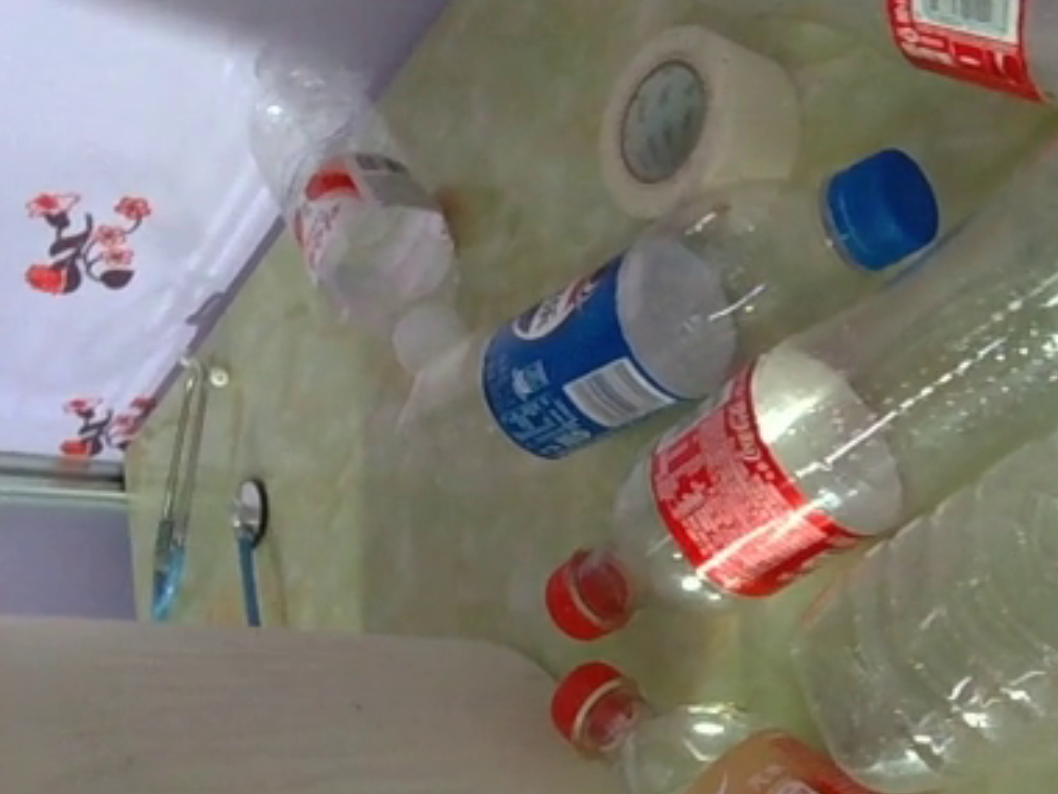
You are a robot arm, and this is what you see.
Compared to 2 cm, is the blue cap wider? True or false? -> true
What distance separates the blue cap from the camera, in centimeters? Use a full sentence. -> In camera coordinates, the blue cap has a depth of 30.0 cm.
